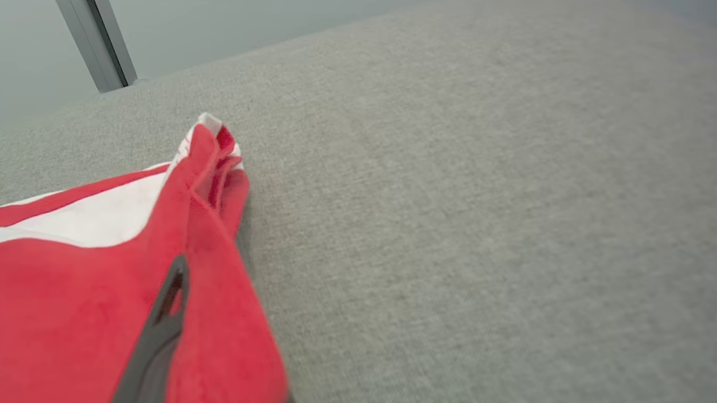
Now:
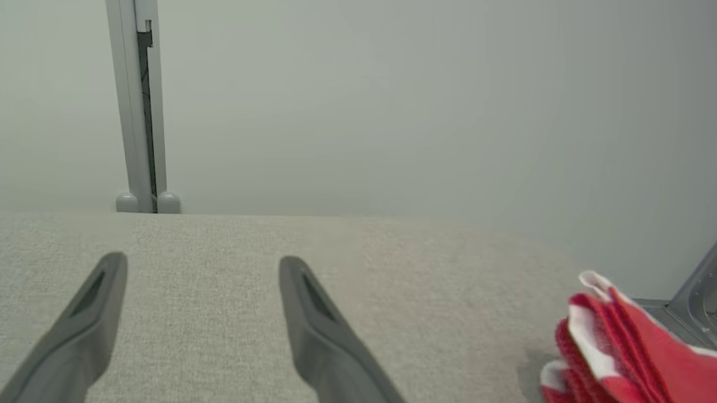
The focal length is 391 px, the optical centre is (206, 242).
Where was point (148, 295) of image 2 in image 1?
[113, 160]
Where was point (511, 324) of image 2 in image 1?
[555, 70]
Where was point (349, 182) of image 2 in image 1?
[335, 9]
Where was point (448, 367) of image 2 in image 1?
[484, 131]
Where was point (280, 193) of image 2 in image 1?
[260, 46]
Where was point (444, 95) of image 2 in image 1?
out of view
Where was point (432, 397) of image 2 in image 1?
[471, 165]
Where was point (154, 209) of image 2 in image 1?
hidden
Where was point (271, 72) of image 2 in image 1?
out of view
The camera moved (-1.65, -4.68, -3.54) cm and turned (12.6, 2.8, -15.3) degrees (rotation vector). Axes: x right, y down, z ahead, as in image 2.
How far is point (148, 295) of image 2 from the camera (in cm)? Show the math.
Match in image 1: (113, 160)
Lens distortion: small
Corrected for the turn = (113, 160) rotated by (-12.6, -2.8, 15.3) degrees = (109, 222)
Shift in y = 222 - 295 = -73 px
Pixels from centre = 222 - 242 = -20 px
Depth = (focal length * move down - pixels from centre * move ahead) / shift = (391 * (-4.68) - (-20) * (-3.54)) / (-73) = (-1829.88 - 70.8) / (-73) = -1900.68 / (-73) = 26.0 cm
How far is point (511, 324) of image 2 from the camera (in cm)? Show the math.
Match in image 1: (555, 70)
Lens distortion: too large to triangulate
Depth by eye: about 24.0 cm
